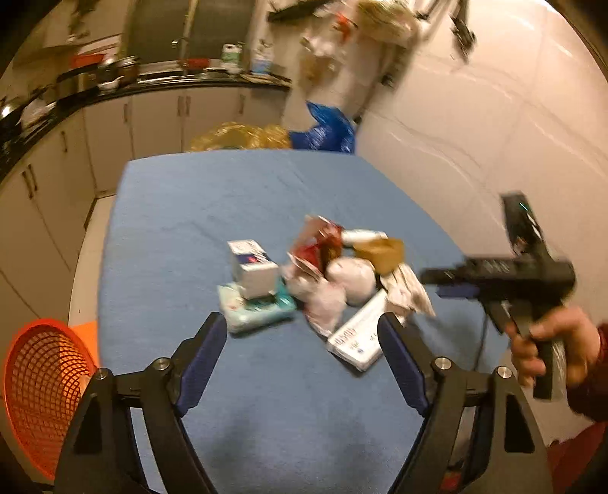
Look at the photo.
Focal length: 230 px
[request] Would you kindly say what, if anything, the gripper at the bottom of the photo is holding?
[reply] The gripper at the bottom of the photo isn't holding anything.
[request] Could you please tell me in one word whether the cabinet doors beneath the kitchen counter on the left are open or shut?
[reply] Shut
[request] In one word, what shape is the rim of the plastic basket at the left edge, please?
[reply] Round
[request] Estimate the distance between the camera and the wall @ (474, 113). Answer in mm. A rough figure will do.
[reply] The wall @ (474, 113) sits about 441 millimetres away.
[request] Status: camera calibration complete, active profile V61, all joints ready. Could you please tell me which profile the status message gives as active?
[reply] Profile V61
